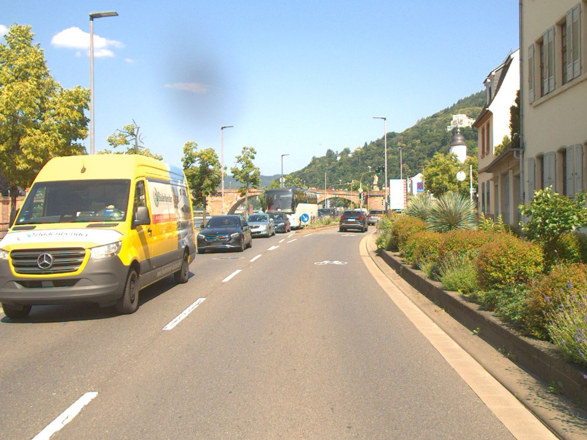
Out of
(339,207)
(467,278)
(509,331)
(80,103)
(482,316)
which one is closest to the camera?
(509,331)

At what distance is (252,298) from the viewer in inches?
455

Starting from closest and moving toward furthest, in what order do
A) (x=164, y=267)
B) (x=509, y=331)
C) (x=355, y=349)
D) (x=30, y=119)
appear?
1. (x=509, y=331)
2. (x=355, y=349)
3. (x=164, y=267)
4. (x=30, y=119)

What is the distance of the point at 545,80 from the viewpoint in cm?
2035

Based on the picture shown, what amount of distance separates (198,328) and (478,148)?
38.1m

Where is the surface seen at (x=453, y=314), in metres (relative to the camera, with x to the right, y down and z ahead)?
(2.28, 1.29, 8.86)

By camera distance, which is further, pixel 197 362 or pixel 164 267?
pixel 164 267

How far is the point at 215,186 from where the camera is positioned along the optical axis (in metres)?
46.7

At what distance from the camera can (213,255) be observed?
24.4 metres

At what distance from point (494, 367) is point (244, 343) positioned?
9.54 ft

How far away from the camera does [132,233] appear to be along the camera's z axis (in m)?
10.1

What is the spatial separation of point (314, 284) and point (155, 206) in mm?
3772

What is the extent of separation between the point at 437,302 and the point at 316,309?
198cm

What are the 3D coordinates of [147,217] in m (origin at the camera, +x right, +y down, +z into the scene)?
(-2.44, -0.04, 10.49)

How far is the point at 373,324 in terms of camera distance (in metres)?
8.46

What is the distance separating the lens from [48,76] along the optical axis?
77.9ft

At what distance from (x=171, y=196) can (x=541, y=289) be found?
29.4ft

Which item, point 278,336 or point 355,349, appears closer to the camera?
point 355,349

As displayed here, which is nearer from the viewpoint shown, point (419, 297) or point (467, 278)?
point (467, 278)

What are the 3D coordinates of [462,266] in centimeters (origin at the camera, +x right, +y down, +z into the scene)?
(260, 68, 953)

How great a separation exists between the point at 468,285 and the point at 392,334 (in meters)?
2.21

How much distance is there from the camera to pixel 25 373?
20.8 ft

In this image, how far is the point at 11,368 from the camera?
6.65 meters
